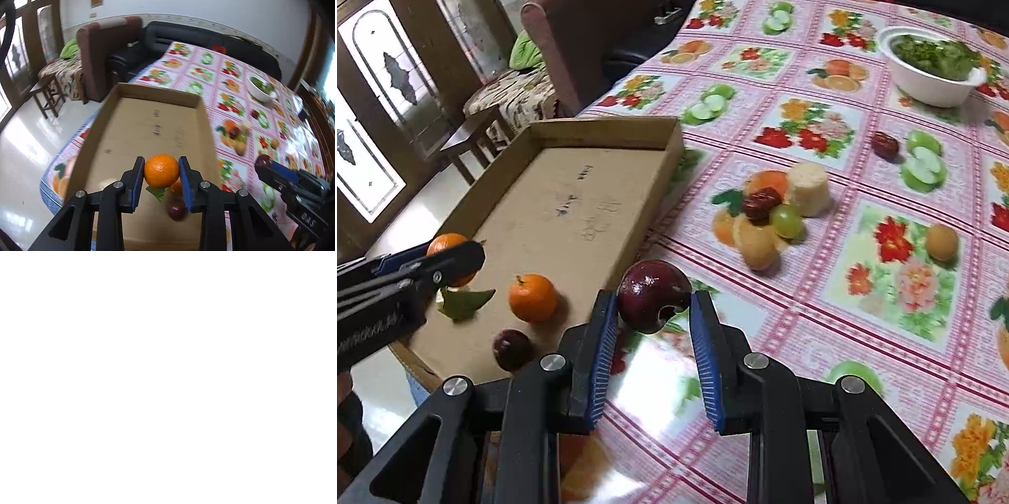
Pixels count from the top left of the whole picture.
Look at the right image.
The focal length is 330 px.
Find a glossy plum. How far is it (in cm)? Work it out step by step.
Pixel: (654, 295)
Opposite edges: (629, 267), (670, 319)
Span in the image = √((670 − 629)² + (319 − 267)²) = 66 px
Actual span ≈ 2.5 cm
Distance = focal length × actual span / span in the image = 330 × 2.5 / 66 = 12.5 cm
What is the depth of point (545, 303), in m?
0.213
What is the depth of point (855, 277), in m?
0.188
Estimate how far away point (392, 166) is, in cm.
227.5
